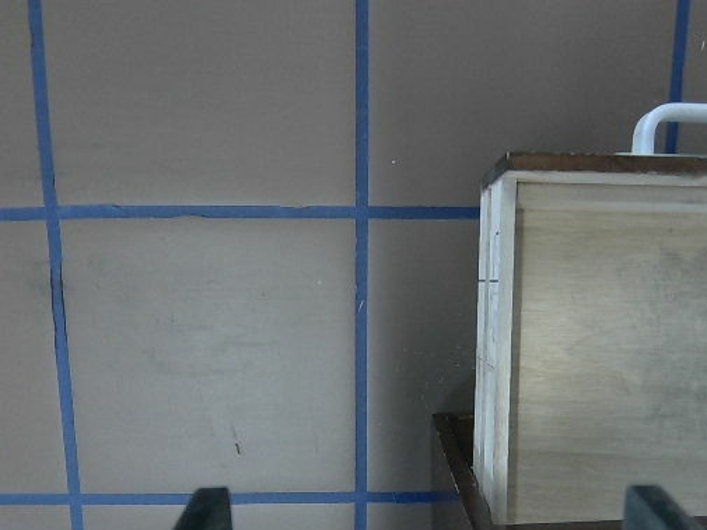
What is the forward (approach-axis) distance from the jaw tips to the handle at [700, 112]? Answer in millimetres.
Answer: 236mm
Exercise: find the lateral displacement from the fingertips to the handle at [700, 112]. Answer in millimetres.
Answer: right by 161mm
